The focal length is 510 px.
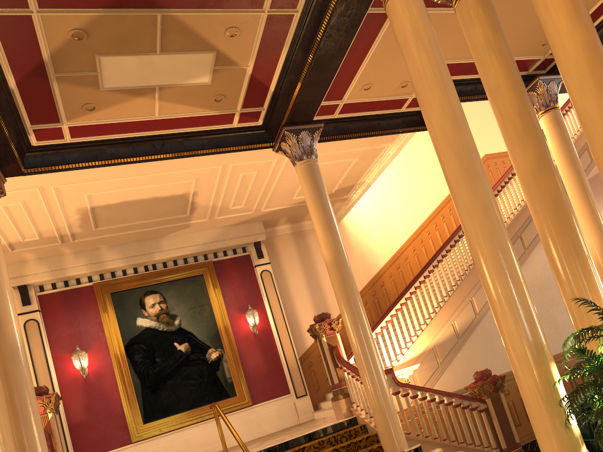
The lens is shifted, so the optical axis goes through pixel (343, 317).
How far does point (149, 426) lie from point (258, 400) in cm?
231

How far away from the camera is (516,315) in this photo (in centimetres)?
429

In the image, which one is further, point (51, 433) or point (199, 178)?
point (199, 178)

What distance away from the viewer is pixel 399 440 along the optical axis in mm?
7067

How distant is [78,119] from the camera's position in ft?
20.9

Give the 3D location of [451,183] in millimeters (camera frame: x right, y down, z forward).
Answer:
(958, -1191, 4555)

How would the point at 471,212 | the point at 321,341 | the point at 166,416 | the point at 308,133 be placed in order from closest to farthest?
the point at 471,212, the point at 308,133, the point at 321,341, the point at 166,416

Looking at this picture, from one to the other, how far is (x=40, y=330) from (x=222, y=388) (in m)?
3.79

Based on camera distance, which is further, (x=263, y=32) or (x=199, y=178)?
(x=199, y=178)

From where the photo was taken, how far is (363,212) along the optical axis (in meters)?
13.8

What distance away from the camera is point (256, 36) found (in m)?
5.94

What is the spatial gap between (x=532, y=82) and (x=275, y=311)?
22.6ft

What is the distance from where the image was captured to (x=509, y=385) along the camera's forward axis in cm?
958

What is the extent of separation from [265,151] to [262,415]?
18.5ft

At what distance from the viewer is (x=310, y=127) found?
7.58m

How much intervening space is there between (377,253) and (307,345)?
126 inches

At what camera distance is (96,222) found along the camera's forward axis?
9.47 metres

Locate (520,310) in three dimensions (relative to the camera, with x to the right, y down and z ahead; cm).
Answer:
(149, -6, 429)

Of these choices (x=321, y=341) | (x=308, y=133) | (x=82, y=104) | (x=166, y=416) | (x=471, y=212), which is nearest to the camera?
(x=471, y=212)

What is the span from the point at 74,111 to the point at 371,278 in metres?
8.41

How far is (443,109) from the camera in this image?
4539mm

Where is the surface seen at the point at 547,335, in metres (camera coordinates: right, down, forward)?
(4.09, 0.36, 10.18)
